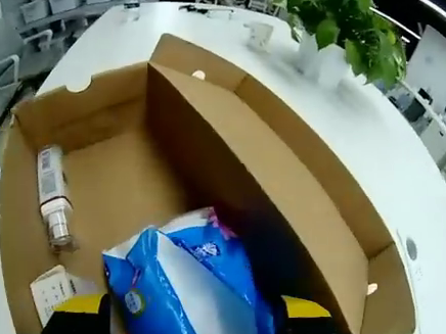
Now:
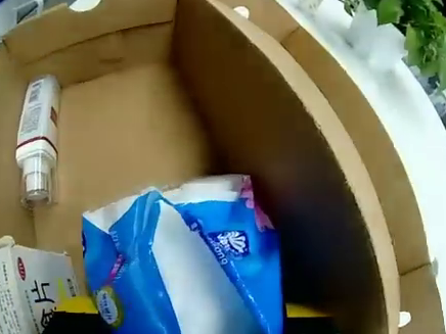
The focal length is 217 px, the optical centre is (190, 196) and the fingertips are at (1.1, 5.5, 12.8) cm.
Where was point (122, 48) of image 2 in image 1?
[108, 118]
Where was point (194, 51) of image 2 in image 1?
[165, 119]
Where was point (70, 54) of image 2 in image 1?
[68, 126]
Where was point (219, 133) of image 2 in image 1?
[191, 178]
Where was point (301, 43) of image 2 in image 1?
[251, 88]
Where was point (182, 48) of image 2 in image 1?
[154, 113]
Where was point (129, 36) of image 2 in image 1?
[113, 107]
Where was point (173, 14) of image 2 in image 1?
[145, 89]
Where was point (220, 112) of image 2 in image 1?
[189, 164]
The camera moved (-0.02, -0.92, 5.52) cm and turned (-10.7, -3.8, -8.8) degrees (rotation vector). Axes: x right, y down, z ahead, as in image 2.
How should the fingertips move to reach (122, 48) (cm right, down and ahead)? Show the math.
In image 1: (108, 118)
Lens distortion: too large to triangulate
Depth ≈ 15.5 cm
Right of the camera ≈ -6.2 cm
Down from the camera ≈ -13.5 cm
From the fingertips = (right, down, depth) - fingertips = (-6.2, -13.5, 15.5) - (1.1, 5.5, 12.8) = (-7.3, -19.0, 2.7) cm
Between the fingers? no
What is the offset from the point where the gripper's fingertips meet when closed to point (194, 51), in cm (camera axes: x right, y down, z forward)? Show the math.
In image 1: (165, 119)
Lens distortion: too large to triangulate
Depth ≈ 13.6 cm
Right of the camera ≈ 0.3 cm
Down from the camera ≈ -10.9 cm
From the fingertips = (right, down, depth) - fingertips = (0.3, -10.9, 13.6) - (1.1, 5.5, 12.8) = (-0.8, -16.4, 0.8) cm
Between the fingers? no
